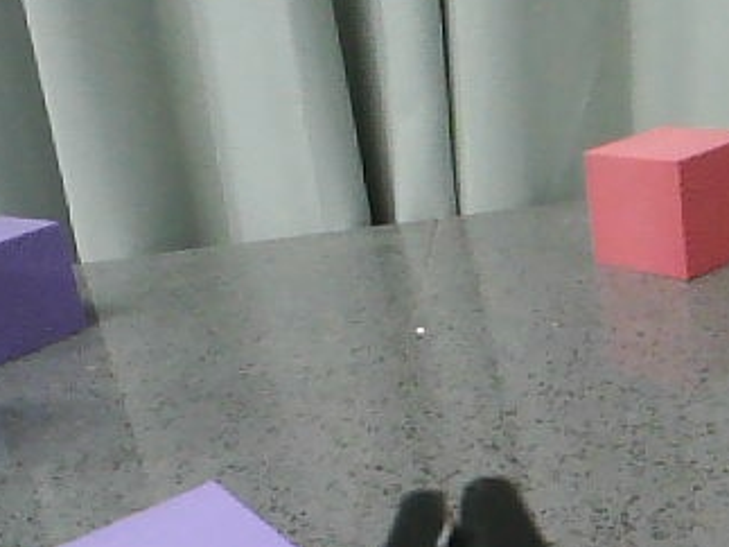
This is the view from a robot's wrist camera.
The point at <502, 75> and the point at <721, 414>: which one is nearer to the camera? Answer: the point at <721, 414>
When you look at this photo, can you tell me which of the two, the point at <224, 229> or the point at <610, 392>, is positioned farther away from the camera that took it? Answer: the point at <224, 229>
Please report the distance between the lens and the point at <617, 177>. Answer: approximately 53.6 centimeters
What's the distance to the point at <285, 12> from the camera position? Answer: approximately 68.3 centimeters
distance the point at <179, 276> and the point at <285, 12> Answer: approximately 17.3 centimeters
camera to the point at <179, 276> distance pls Answer: approximately 67.6 centimeters
How distant is the point at <610, 392> from the point at <502, 75>? Answer: approximately 31.2 centimeters
